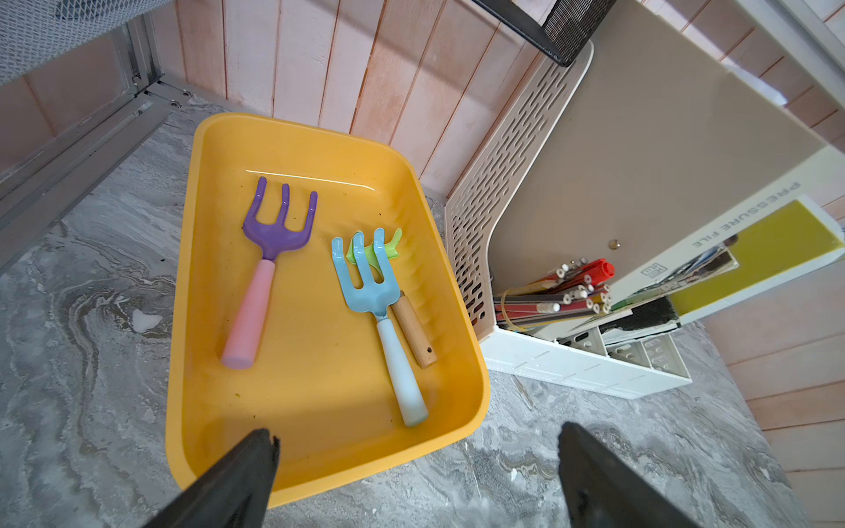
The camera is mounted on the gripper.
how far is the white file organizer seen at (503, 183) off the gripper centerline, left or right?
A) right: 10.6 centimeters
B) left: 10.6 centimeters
A)

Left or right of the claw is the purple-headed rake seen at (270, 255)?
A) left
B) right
A)

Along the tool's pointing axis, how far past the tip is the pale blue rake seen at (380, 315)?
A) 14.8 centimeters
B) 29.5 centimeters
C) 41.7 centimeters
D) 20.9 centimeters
D)

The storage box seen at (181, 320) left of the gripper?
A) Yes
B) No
A)

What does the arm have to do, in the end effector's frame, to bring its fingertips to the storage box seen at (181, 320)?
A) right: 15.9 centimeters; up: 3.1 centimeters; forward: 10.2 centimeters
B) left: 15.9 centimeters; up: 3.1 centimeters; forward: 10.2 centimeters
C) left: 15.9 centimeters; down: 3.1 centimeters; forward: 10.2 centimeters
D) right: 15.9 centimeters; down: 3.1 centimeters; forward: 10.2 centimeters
C)

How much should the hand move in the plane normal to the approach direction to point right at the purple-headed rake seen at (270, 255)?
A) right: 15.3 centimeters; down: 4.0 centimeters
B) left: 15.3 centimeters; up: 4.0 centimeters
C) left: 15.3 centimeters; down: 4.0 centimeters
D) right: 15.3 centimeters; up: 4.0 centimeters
C)

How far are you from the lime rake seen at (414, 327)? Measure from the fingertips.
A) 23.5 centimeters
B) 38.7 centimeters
A)

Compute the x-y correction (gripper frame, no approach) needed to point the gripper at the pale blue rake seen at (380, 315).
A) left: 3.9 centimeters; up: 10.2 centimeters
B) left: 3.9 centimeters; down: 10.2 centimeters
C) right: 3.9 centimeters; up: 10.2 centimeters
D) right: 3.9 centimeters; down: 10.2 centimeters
B)

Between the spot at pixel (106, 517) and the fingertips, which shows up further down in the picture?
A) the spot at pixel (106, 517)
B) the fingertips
A)

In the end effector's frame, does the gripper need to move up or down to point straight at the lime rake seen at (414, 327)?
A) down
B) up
A)

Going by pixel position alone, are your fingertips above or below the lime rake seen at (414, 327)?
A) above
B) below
B)

